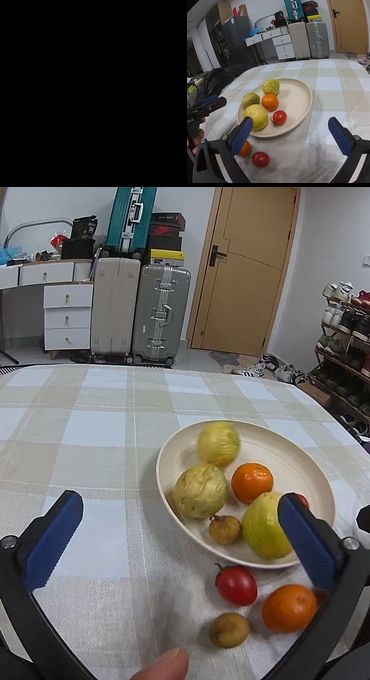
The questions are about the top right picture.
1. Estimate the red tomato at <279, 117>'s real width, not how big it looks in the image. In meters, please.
0.032
